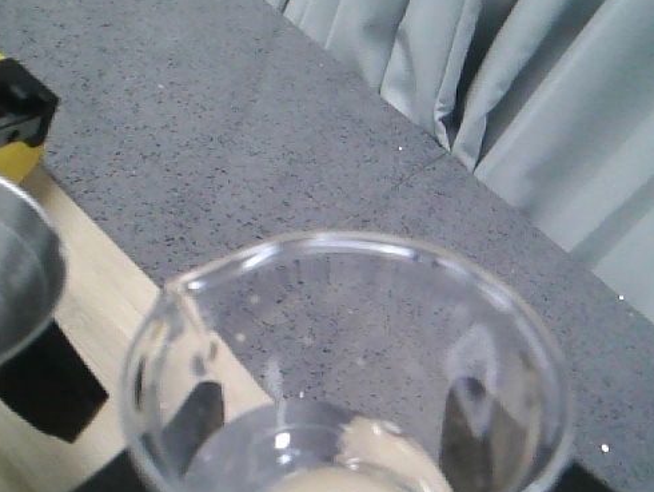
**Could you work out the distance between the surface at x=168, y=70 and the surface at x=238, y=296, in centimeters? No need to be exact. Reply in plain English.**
The vector from the surface at x=168, y=70 to the surface at x=238, y=296 has a length of 43 cm.

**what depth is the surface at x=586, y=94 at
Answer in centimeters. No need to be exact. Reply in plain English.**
From where the picture was taken, the surface at x=586, y=94 is about 48 cm away.

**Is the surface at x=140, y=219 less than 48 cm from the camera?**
Yes

